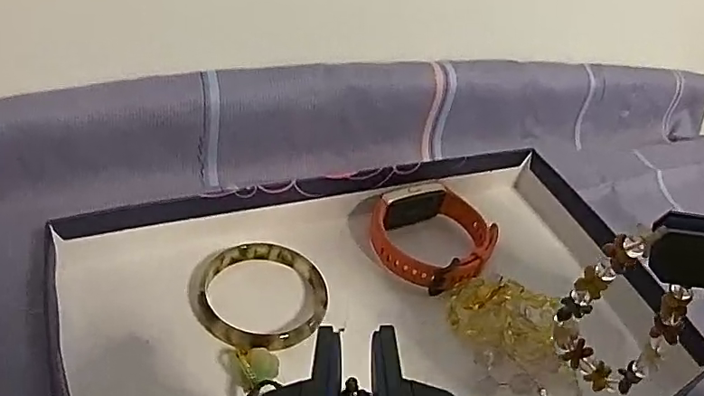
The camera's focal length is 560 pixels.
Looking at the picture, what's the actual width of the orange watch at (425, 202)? Approximately 6.6 cm.
